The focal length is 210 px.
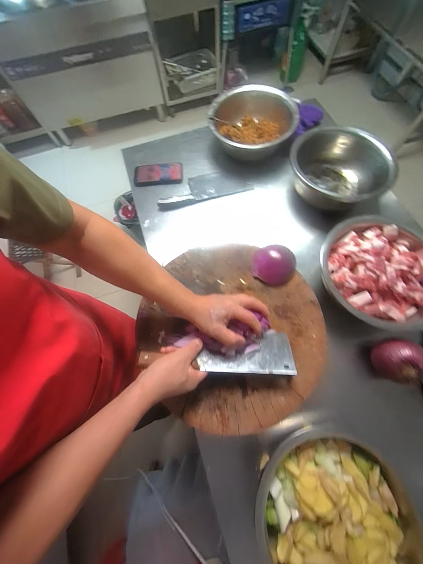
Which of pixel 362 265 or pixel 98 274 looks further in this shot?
pixel 362 265

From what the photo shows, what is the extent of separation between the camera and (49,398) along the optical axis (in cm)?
25.3

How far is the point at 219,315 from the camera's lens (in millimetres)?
397

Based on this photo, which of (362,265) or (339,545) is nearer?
(339,545)

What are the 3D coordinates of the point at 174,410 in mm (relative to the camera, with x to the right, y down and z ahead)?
(-185, 642, 1055)

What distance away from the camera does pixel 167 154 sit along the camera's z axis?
787 millimetres

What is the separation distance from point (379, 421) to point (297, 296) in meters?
0.530

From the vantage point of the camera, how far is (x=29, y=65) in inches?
57.29

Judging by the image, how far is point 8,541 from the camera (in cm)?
20.6

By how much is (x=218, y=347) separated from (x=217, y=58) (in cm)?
248.8

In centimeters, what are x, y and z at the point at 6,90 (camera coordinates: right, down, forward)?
(-157.2, -147.0, 161.8)

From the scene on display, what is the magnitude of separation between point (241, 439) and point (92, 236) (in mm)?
537

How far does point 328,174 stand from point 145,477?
1.439 m

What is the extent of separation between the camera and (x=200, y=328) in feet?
1.337

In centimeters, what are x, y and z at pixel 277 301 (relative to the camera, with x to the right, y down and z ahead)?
(15.7, 4.6, 49.9)

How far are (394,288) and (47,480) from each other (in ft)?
2.181

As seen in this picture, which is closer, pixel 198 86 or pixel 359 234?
pixel 359 234

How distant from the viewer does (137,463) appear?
45.79 inches

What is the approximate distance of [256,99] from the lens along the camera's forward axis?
2.441 feet

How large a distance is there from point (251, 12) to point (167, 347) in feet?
7.915

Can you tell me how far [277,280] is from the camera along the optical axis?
1.648ft

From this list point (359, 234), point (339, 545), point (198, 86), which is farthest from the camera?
point (198, 86)

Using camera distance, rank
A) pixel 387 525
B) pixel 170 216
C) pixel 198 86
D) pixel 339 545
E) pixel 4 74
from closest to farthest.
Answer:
pixel 339 545 → pixel 387 525 → pixel 170 216 → pixel 4 74 → pixel 198 86
